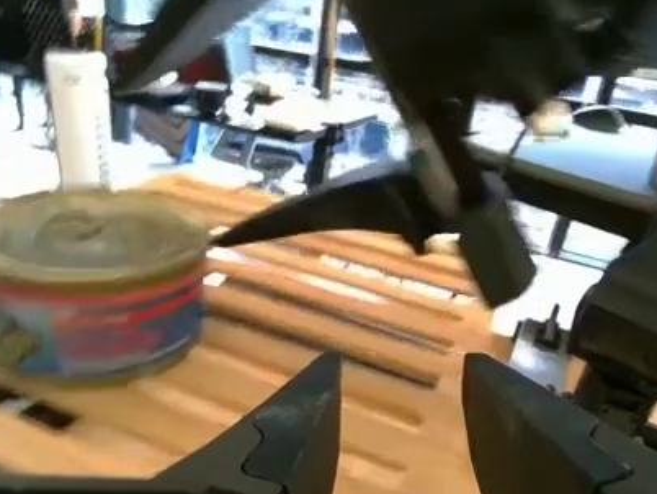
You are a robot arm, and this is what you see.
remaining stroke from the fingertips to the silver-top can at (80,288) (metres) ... 0.06
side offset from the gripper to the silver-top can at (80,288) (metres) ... left: 0.10
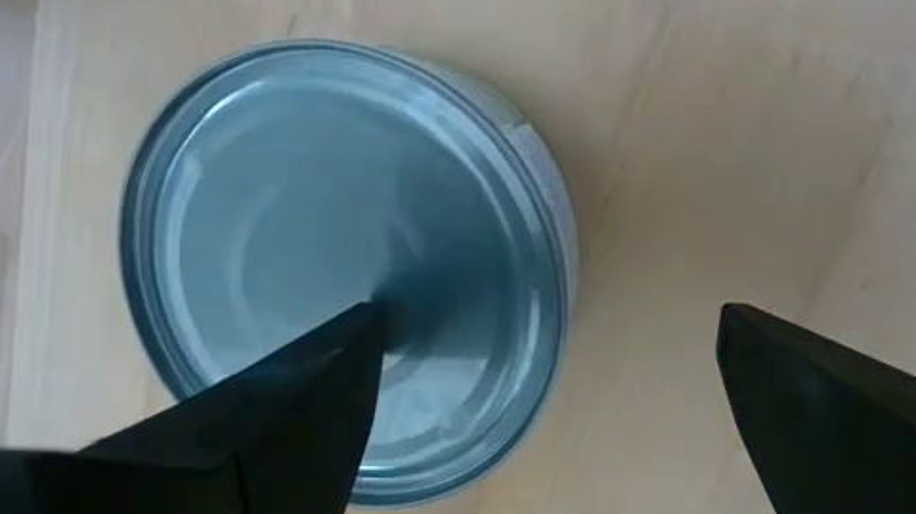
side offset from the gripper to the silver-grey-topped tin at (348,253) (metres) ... left: 0.03
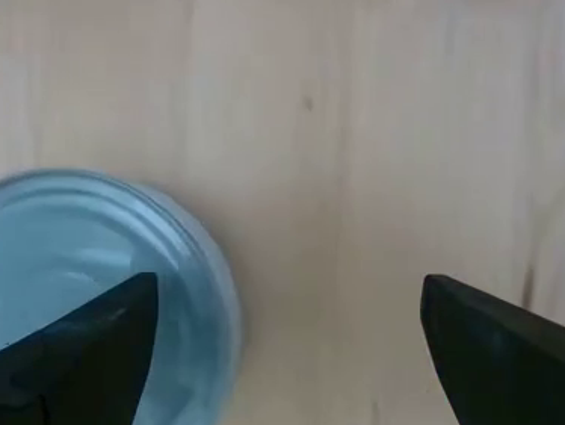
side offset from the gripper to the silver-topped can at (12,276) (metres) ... left: 0.06
